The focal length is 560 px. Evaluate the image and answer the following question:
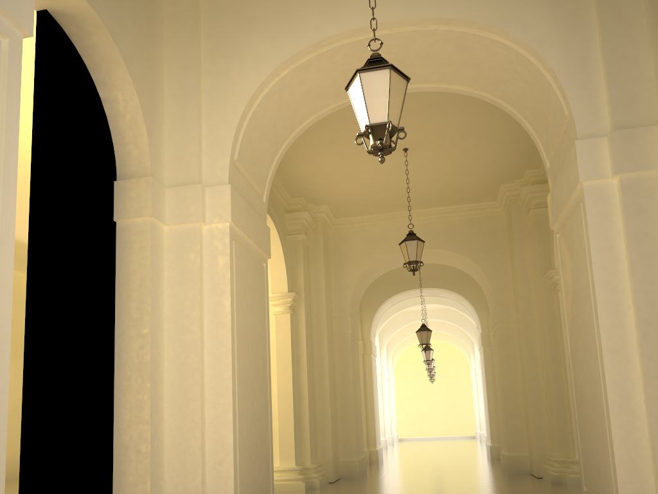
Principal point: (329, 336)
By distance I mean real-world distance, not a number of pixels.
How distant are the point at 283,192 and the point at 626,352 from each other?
9.04 metres

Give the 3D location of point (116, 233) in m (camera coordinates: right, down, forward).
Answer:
(-2.22, -1.08, 5.89)

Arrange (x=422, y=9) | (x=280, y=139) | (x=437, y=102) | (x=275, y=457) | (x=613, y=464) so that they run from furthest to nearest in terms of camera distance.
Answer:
(x=275, y=457), (x=437, y=102), (x=280, y=139), (x=422, y=9), (x=613, y=464)

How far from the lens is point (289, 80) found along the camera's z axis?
656 cm

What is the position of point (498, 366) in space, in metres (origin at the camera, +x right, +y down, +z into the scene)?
(4.21, 0.75, 13.99)

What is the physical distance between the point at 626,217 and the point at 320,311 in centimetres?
886

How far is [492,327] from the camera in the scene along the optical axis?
14.3 metres

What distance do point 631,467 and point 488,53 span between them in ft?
15.1

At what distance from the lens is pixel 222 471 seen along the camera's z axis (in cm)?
573

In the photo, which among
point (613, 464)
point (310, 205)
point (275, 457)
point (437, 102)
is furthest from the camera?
point (310, 205)

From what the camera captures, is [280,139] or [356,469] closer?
[280,139]

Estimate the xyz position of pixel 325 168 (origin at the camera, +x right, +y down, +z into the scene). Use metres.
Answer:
(-0.07, -3.49, 11.72)

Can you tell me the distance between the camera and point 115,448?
555 cm

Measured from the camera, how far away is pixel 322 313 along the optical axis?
13.5 meters

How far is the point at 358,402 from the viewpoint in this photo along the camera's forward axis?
49.2 ft

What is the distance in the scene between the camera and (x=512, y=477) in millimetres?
12430

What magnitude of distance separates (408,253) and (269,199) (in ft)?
10.5

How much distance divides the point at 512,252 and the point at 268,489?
9.15 m

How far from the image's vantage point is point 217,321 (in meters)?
5.96

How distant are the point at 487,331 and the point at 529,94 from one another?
12.3m

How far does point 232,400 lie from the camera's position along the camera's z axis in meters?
5.82

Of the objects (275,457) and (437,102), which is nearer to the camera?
(437,102)

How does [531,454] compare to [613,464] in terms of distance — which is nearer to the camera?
[613,464]
